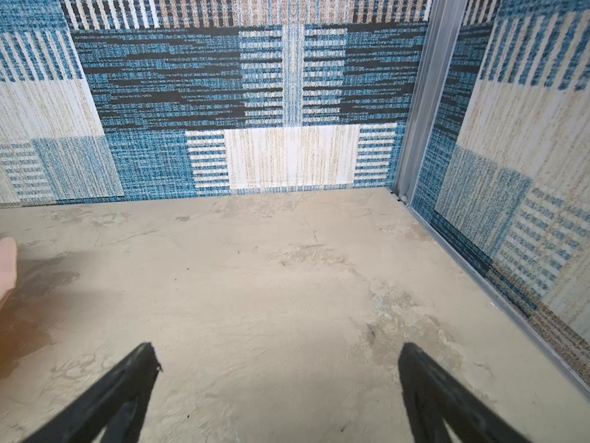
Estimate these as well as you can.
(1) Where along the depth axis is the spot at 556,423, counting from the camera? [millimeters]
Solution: 193 mm
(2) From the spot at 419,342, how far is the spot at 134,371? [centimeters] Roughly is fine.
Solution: 24 cm
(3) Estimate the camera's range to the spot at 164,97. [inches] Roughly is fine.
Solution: 16 in
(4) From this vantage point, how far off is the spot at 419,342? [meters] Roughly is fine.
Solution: 0.24 m
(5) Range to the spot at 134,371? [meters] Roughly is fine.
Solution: 0.08 m
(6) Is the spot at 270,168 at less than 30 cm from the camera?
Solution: no
